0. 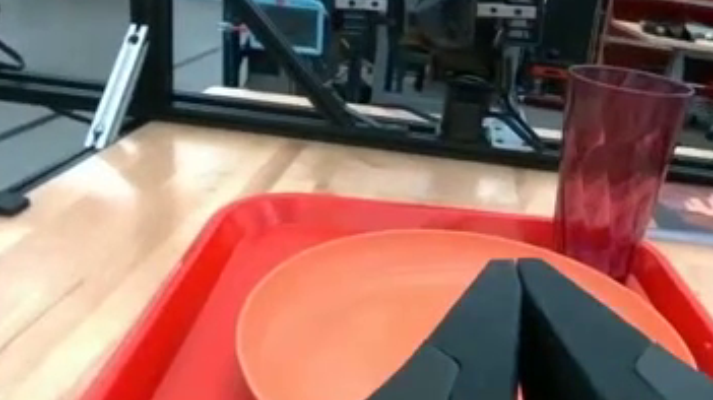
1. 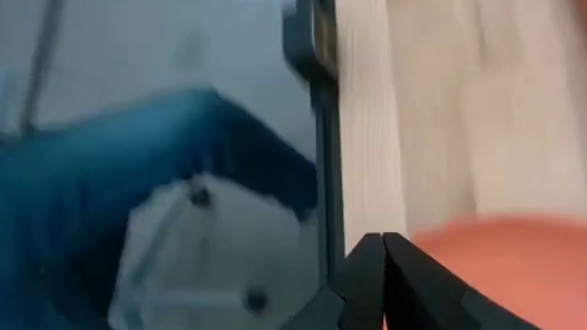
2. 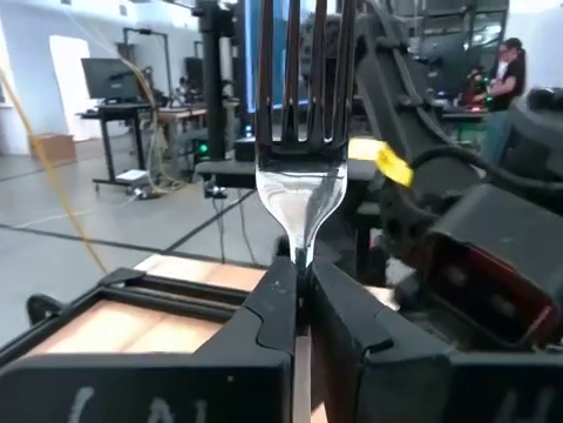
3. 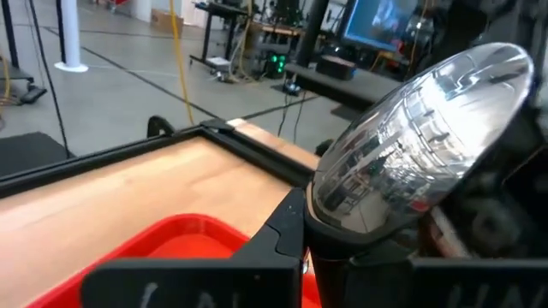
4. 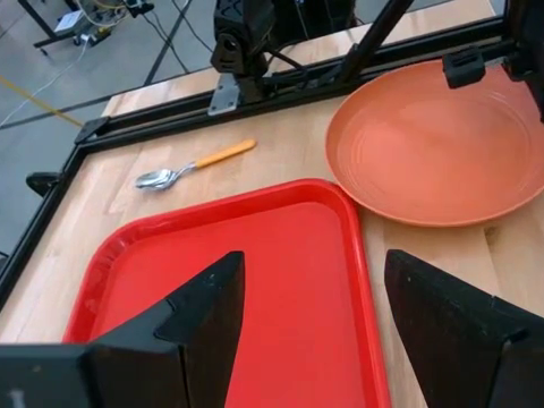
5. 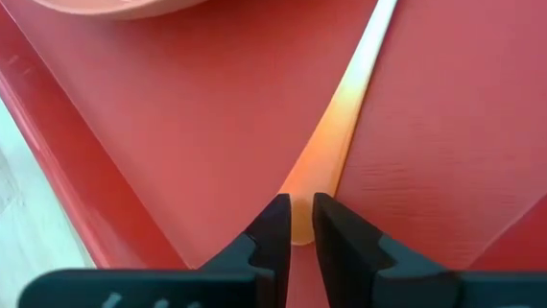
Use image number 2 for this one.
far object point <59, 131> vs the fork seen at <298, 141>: point <59, 131>
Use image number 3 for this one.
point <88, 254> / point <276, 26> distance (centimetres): 547.9
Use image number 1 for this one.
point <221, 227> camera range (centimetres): 123.2
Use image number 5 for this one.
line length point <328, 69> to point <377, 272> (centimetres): 7.6
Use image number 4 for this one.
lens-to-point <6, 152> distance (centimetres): 307.0
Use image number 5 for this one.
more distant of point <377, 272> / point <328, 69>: point <328, 69>
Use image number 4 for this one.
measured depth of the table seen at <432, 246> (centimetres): 35.5
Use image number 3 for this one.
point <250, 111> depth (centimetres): 342.8
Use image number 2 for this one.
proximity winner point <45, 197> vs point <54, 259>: point <54, 259>
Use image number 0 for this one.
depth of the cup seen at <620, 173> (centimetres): 42.6
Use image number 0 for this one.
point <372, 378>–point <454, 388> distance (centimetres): 30.1
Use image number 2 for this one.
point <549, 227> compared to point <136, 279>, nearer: point <549, 227>
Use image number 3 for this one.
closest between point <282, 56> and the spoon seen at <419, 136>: spoon seen at <419, 136>
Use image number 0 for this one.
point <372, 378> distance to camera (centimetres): 35.4
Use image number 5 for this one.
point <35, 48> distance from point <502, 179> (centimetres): 24.9
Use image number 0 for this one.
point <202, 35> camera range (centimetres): 334.0
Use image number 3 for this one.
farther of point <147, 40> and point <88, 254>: point <147, 40>
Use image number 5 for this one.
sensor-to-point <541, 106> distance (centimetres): 8.8
